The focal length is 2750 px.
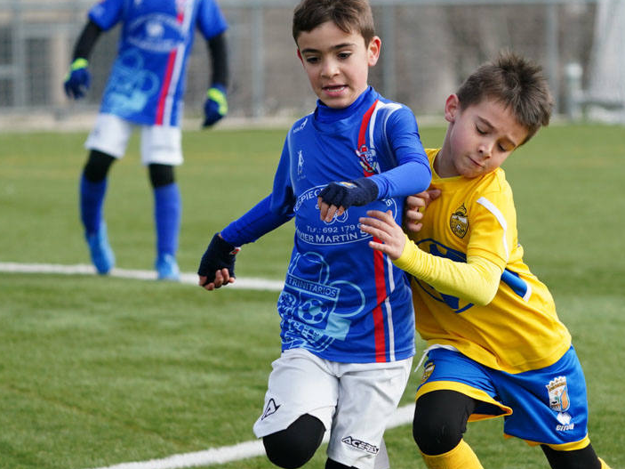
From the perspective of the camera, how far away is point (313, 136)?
6890mm

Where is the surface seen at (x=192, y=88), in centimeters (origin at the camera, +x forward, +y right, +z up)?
(5113, -223, 270)

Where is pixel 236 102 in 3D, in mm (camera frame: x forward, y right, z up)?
(49913, -1384, 2384)

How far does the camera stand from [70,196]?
1010 inches

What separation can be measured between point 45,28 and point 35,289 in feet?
109

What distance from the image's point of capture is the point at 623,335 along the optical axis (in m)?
13.1

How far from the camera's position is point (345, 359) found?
22.0ft

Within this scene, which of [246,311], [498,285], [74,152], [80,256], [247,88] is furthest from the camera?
[247,88]

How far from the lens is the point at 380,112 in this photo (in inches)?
267

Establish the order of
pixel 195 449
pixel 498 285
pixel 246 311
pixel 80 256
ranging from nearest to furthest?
pixel 498 285 → pixel 195 449 → pixel 246 311 → pixel 80 256

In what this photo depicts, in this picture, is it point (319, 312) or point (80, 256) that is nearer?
point (319, 312)

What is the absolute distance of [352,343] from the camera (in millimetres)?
6700

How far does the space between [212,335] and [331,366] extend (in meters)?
6.36

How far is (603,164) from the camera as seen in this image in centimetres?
3098

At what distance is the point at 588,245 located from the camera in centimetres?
1894

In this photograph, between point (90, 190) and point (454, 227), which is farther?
point (90, 190)

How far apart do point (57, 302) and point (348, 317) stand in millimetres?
8157

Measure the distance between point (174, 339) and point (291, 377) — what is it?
6.37 meters

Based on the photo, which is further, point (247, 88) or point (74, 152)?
point (247, 88)

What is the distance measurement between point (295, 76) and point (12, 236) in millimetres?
29981

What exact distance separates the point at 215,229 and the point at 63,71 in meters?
28.0

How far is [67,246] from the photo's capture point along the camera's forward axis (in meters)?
19.2

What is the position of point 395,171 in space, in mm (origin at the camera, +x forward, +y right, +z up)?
(6359, 191, 146)
